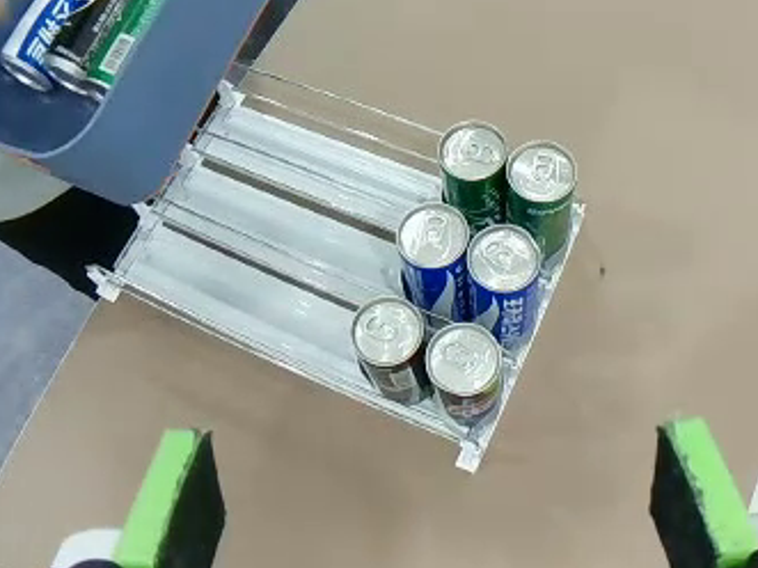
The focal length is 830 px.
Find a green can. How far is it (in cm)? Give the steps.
Location: (472, 147)
Edges: (443, 177), (504, 177)
Span in pixels = 504 − 443 = 61 px
True span ≈ 4.6 cm
Distance from the camera = focal length × true span ÷ span in pixels = 830 × 4.6 ÷ 61 = 62.6 cm
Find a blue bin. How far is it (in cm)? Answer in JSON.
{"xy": [117, 147], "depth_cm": 51.7}
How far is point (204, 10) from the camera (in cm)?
56.0
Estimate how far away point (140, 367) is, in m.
0.686
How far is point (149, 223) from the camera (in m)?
0.746
